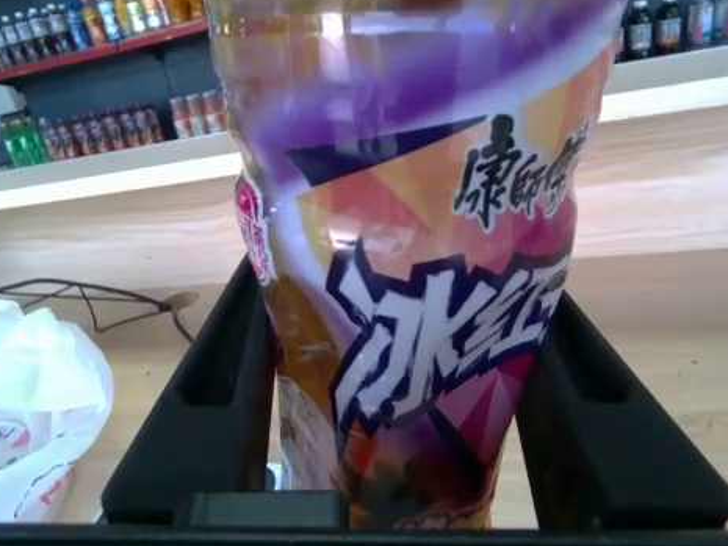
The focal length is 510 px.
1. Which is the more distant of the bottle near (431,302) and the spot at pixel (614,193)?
The spot at pixel (614,193)
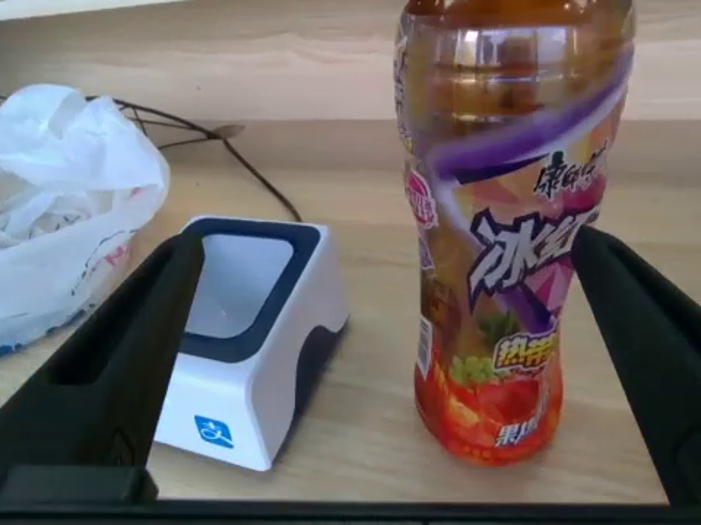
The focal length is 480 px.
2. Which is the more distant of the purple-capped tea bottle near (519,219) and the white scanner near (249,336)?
The white scanner
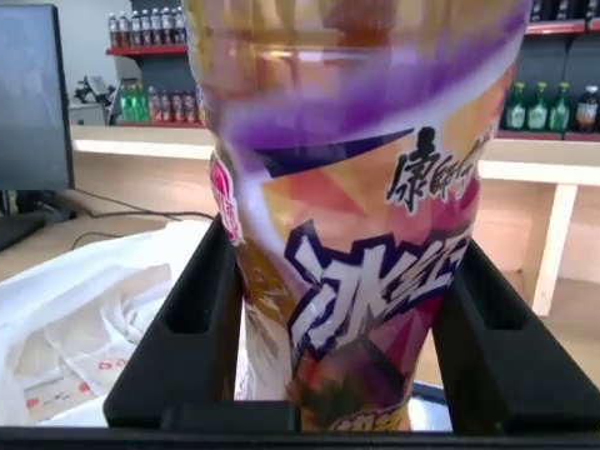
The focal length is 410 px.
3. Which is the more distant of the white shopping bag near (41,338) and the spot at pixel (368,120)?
The white shopping bag near (41,338)
